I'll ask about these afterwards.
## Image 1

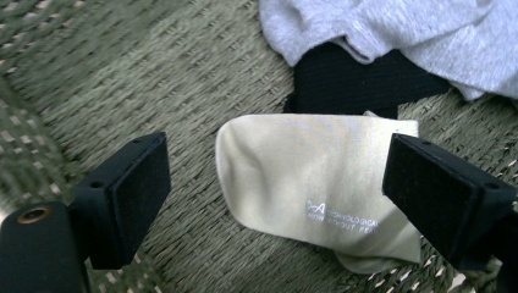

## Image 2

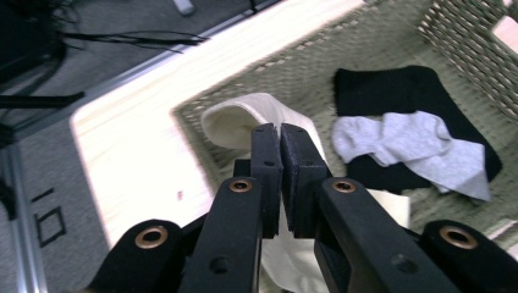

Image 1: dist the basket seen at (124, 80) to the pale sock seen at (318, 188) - 0.15 metres
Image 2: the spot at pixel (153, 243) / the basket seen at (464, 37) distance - 0.45 metres
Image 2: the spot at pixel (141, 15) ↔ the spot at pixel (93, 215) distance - 1.03 metres
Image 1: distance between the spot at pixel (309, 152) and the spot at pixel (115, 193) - 0.11 metres
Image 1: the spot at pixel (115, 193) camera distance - 0.07 metres
